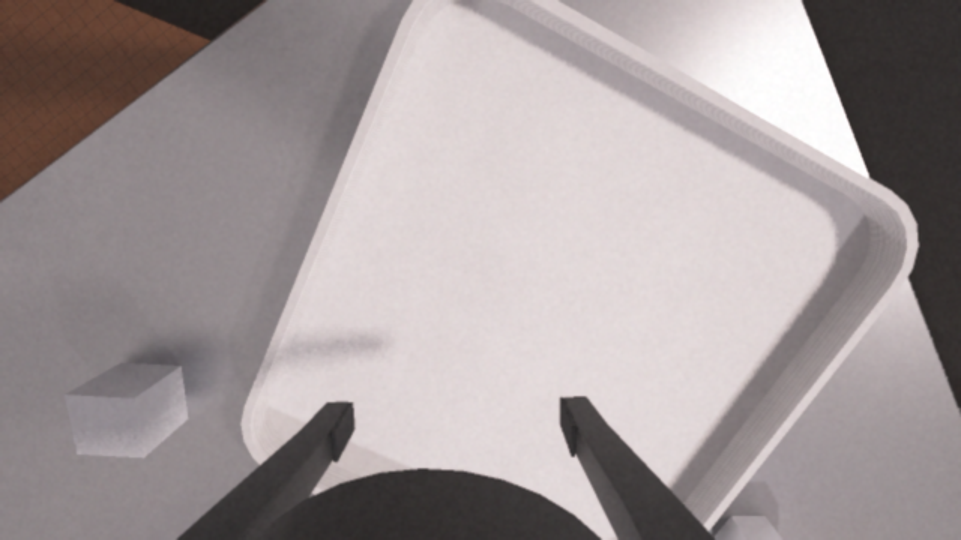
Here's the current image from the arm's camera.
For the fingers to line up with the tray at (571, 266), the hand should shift 6 cm right.
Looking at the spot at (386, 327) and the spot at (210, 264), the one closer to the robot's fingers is the spot at (386, 327).
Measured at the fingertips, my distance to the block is 20 cm.
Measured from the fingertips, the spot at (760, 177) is 20 cm away.
